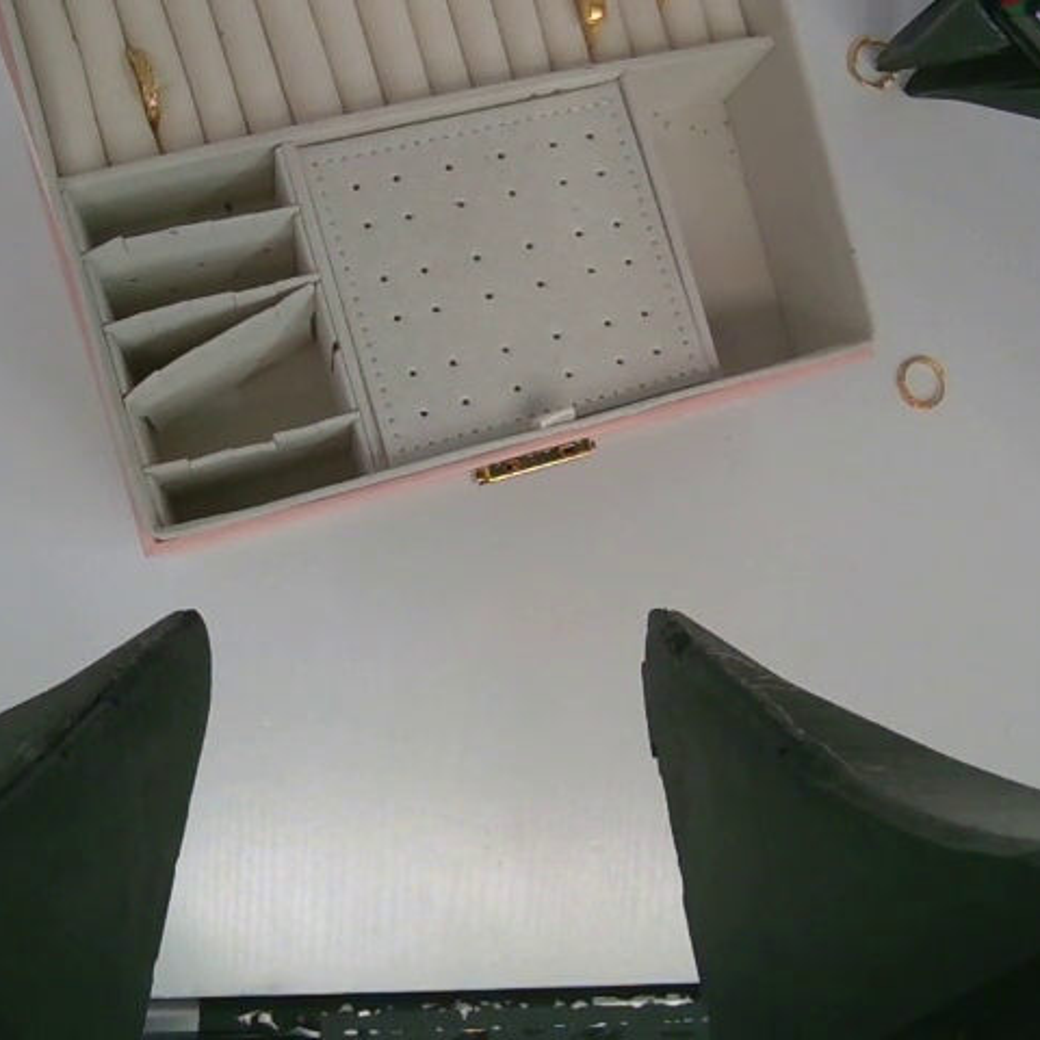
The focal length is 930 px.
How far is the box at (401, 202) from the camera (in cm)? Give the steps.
True size ≈ 22.6 cm
Edges: (70, 282), (808, 106)
Apparent size = √((808 − 70)² + (282 − 106)²) = 759 px
Distance from the camera = focal length × true size / apparent size = 930 × 22.6 / 759 = 27.7 cm
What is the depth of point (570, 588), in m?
0.352
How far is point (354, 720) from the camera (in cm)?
33.7
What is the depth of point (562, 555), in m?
0.352
